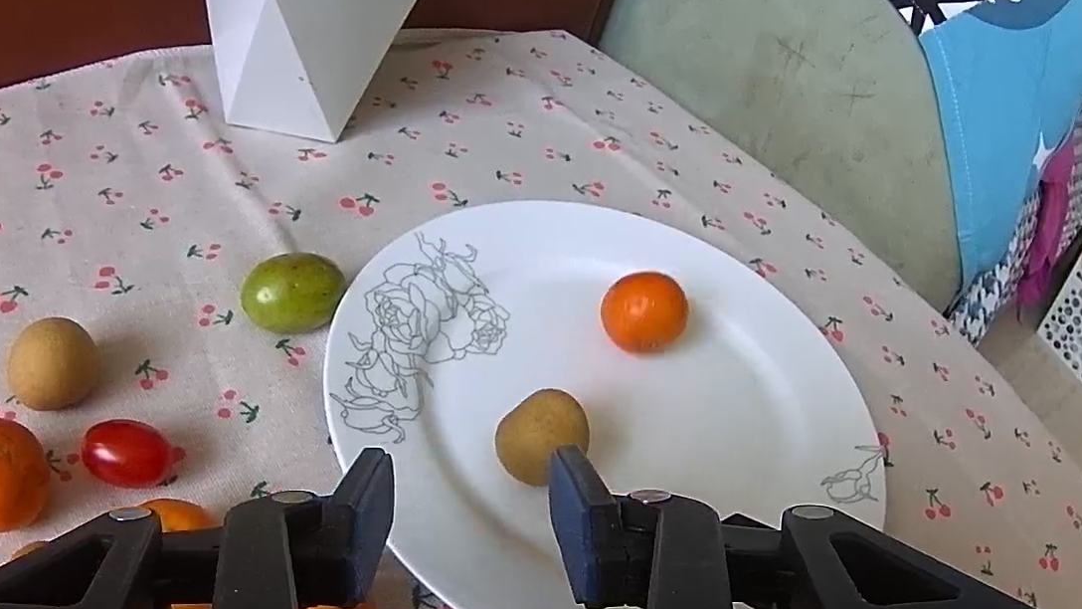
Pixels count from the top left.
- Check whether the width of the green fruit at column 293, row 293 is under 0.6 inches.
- No
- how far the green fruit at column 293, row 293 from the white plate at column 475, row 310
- 2.7 inches
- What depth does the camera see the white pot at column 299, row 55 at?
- 11.8 inches
